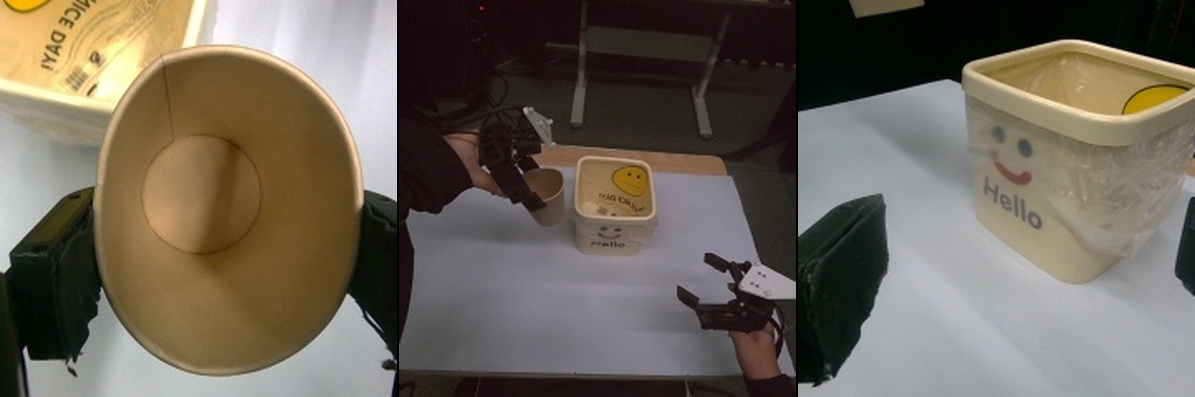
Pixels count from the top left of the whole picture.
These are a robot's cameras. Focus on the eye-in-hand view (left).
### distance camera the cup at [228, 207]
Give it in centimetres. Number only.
16.1

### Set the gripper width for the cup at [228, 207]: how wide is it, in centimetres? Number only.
6.0

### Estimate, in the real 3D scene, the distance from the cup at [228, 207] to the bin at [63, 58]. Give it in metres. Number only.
0.237

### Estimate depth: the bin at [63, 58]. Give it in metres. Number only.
0.314

